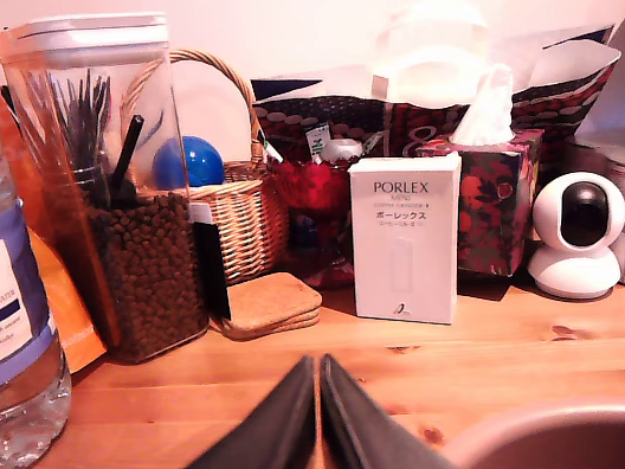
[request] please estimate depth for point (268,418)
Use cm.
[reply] 9.7 centimeters
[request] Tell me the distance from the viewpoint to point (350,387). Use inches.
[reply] 4.3 inches
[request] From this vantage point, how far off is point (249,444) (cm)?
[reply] 8.8 centimeters
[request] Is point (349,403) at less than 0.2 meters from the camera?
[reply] Yes
